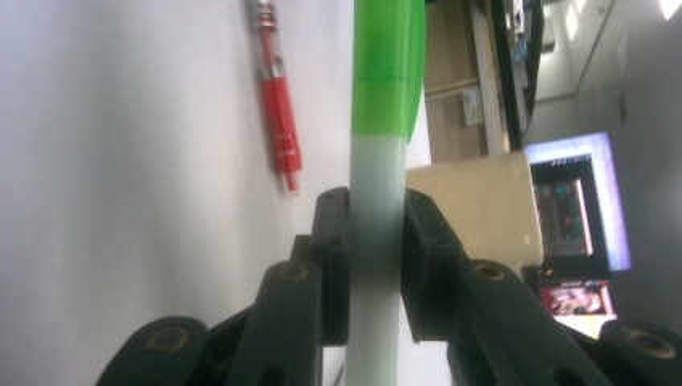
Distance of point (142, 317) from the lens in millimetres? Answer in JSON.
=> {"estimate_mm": 100}
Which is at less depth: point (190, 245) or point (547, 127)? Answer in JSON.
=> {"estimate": "point (190, 245)"}
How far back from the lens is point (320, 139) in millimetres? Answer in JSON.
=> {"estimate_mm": 211}
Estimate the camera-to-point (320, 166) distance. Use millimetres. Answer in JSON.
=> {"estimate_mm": 207}
